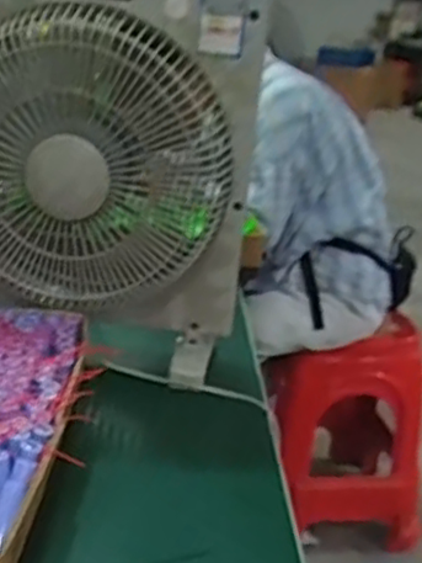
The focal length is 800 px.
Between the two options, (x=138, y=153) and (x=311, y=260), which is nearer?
(x=138, y=153)

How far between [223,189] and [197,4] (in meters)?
0.190

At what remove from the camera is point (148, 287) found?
92.4 cm

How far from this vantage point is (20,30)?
0.788 metres

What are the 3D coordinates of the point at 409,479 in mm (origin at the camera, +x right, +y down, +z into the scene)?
(457, 460, 1882)

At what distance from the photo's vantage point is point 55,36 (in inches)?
30.72

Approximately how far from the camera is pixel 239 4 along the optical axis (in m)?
0.814

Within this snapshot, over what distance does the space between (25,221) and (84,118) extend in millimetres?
130

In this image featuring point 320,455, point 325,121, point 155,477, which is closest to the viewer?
point 155,477

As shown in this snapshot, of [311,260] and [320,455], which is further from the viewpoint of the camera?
[320,455]

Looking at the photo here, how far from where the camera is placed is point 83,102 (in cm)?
80.0

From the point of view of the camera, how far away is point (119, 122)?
0.816m

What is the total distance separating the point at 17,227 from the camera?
0.855 metres

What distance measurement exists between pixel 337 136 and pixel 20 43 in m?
0.960

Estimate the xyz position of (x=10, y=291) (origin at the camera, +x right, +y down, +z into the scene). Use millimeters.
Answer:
(-229, 11, 897)

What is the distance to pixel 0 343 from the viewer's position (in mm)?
769

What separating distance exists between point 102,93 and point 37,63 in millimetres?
71

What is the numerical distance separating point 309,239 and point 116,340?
0.781 metres

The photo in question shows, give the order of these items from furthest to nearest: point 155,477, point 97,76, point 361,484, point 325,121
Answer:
point 361,484 → point 325,121 → point 97,76 → point 155,477

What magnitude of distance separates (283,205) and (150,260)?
749 millimetres

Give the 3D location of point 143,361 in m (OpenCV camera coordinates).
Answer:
(-0.084, 0.099, 0.988)

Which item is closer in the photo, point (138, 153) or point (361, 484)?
point (138, 153)

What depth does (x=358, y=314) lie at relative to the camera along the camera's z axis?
171.5 cm
